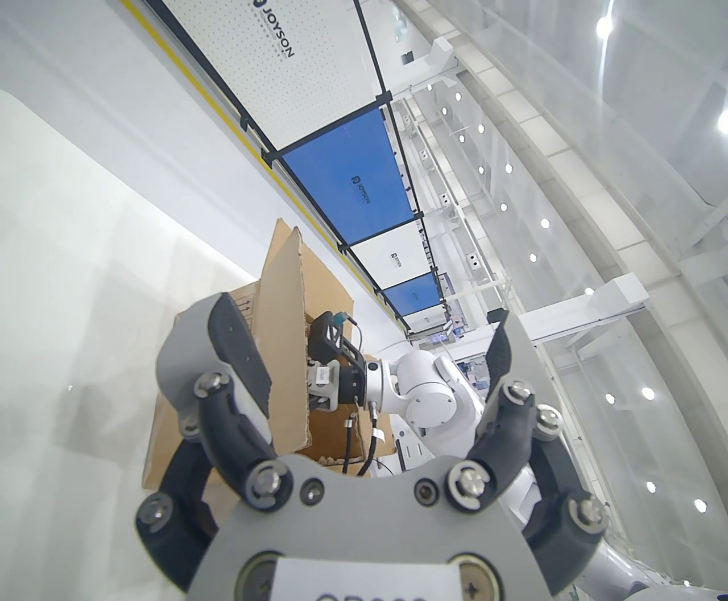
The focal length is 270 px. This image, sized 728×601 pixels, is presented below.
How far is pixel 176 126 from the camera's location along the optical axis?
1422mm

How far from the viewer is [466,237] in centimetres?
724.8

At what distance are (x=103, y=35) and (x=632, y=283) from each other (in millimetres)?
6750

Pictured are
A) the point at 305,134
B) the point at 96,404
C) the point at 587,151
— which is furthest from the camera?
the point at 587,151

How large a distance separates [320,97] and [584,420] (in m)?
7.522

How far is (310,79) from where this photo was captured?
1.885m

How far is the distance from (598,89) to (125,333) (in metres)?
6.970

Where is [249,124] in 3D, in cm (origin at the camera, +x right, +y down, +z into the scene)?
(-94.9, -138.0, 207.1)

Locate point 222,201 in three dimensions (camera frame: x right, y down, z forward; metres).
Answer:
(-0.899, -0.605, 1.618)

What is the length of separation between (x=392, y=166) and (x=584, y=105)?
16.221ft

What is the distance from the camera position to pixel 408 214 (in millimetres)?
3185

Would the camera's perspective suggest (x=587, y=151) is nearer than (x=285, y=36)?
No

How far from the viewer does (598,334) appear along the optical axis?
18.571 feet

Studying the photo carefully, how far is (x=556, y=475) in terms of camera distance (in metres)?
0.072

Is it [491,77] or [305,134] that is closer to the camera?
[305,134]

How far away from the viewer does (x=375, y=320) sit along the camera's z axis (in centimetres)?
404.2

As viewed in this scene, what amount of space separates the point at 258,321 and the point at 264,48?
7.299ft

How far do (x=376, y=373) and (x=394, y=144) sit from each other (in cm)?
257.6

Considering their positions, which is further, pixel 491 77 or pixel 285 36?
pixel 491 77

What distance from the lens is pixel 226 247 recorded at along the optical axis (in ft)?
5.040

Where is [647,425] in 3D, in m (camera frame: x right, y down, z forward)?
(5.479, 2.471, 4.919)

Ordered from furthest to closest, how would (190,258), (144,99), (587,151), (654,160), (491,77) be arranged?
(491,77) > (587,151) > (654,160) > (144,99) > (190,258)

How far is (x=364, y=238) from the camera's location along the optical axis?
3.386 metres
